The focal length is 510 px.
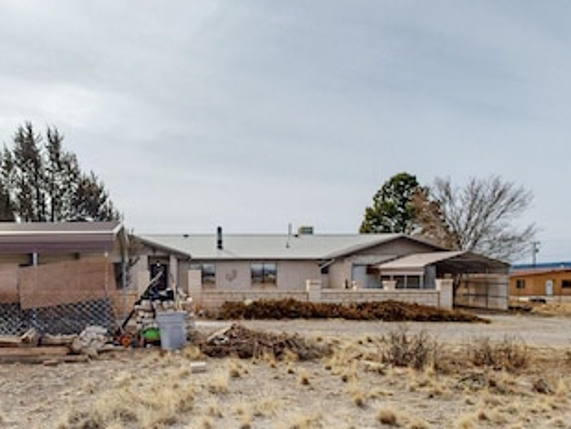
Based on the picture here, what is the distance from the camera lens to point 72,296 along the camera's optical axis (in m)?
12.0

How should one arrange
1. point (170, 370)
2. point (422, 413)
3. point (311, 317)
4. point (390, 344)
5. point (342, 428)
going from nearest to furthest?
point (342, 428), point (422, 413), point (170, 370), point (390, 344), point (311, 317)

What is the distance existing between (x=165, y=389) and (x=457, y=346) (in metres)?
8.49

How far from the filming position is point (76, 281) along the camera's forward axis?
12121 mm

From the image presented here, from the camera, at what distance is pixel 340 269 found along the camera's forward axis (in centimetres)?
2799

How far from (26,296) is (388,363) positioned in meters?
8.57

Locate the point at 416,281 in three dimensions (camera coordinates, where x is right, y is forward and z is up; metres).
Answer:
(6.17, 25.87, -3.44)

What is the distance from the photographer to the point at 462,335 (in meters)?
16.1

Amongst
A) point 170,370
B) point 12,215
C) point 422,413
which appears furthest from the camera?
point 12,215

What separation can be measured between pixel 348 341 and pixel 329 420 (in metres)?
7.51

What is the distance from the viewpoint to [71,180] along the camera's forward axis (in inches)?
1098

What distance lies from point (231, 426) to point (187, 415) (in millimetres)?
787

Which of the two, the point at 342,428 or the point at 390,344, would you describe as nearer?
the point at 342,428

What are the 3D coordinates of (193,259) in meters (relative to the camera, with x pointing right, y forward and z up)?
(-4.96, 26.66, -2.48)

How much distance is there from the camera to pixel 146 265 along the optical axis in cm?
2420

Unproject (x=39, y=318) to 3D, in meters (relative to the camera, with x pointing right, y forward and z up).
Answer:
(-6.18, 11.93, -2.62)

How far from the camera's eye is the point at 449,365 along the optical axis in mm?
10900

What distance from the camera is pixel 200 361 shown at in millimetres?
10705

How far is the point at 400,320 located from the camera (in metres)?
20.5

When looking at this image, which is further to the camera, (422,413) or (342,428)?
(422,413)

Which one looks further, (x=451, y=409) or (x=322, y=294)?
(x=322, y=294)

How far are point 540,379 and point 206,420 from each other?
613 cm

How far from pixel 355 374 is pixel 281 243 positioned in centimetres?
2095
